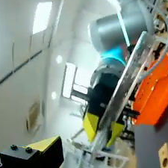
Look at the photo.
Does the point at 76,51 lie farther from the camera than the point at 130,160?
Yep
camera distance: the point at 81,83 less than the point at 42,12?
Nope
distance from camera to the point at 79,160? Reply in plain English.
The camera sees the point at 79,160 at a depth of 4.67 metres.
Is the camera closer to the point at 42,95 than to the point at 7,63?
Nope
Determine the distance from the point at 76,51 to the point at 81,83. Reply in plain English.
The segment joining the point at 76,51 and the point at 81,83 has a length of 1.31 metres.
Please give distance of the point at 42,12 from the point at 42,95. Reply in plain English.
The point at 42,12 and the point at 42,95 are 2.63 metres apart.
